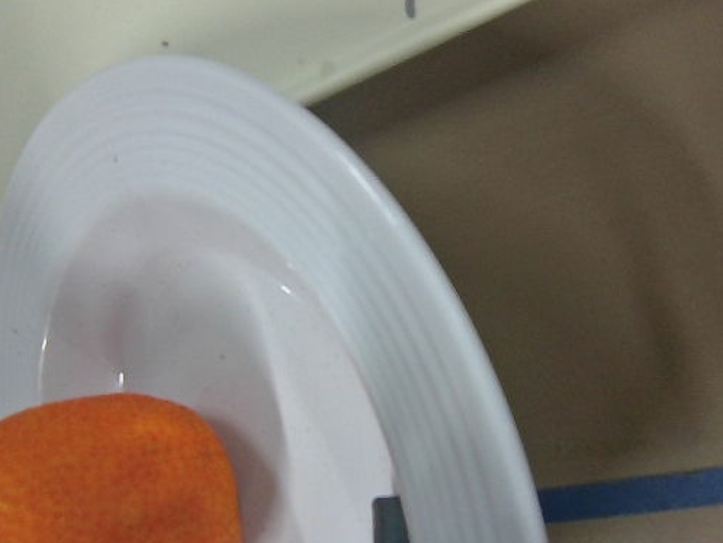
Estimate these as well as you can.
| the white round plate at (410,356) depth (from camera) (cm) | 11.0 |
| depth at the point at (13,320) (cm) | 20.2 |
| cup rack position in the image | Can't see any cup rack |
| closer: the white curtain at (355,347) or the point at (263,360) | Not found |
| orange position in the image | (90,514) |
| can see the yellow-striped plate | N |
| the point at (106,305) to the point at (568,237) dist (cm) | 12.6 |
